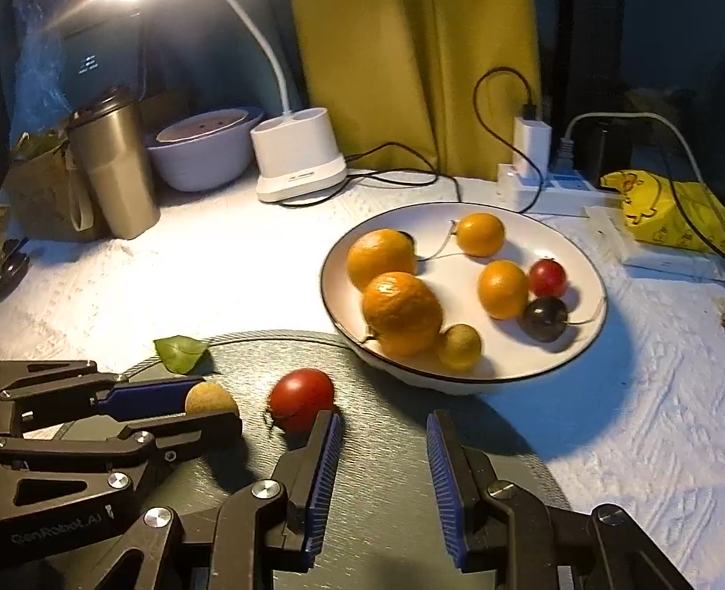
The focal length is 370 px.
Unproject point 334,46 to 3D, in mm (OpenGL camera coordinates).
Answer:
(-34, 270, -331)

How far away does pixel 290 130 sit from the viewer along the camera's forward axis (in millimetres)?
369

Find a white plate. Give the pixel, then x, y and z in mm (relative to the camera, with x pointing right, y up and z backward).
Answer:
[578, 269], at (143, 20, -214)

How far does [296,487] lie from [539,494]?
0.11 metres

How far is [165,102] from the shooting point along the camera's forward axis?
41.6 cm

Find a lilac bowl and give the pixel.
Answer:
(203, 155)

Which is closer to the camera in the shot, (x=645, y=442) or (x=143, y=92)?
(x=645, y=442)

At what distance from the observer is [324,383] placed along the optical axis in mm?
163

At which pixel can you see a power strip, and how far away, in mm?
(543, 188), 309 mm

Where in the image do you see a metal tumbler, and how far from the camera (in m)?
(114, 173), 0.301 m

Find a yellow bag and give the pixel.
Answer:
(668, 215)

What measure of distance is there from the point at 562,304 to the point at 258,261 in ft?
0.74

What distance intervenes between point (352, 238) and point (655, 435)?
229 millimetres

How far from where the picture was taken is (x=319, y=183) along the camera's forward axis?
0.37 metres

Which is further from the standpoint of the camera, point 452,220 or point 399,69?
point 399,69

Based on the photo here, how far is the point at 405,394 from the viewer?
0.592 feet

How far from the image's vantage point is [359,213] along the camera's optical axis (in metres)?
0.34

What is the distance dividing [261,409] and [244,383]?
22mm

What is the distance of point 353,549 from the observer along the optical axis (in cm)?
12.3

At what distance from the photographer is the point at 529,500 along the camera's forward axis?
0.07m

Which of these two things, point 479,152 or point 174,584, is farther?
point 479,152

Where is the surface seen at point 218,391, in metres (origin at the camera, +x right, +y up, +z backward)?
(-0.067, -0.043, -0.155)
